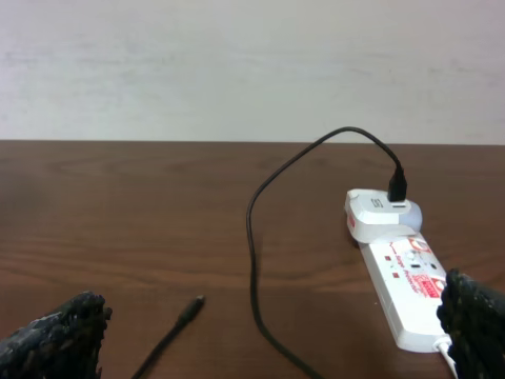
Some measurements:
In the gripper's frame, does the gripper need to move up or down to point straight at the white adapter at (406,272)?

Down

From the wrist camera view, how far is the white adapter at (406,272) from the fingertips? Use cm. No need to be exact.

About 23 centimetres

